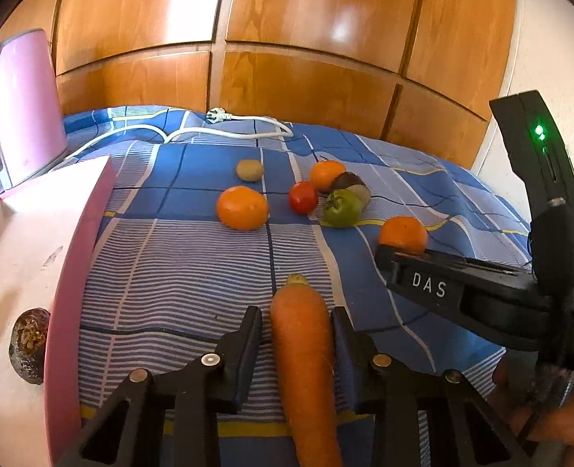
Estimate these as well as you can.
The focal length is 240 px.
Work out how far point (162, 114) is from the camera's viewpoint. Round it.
about 37 centimeters
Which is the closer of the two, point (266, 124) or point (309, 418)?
point (309, 418)
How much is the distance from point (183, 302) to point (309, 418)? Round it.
about 9 centimeters
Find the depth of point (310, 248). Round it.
about 18 centimeters
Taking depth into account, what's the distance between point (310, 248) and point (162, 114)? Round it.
about 39 centimeters
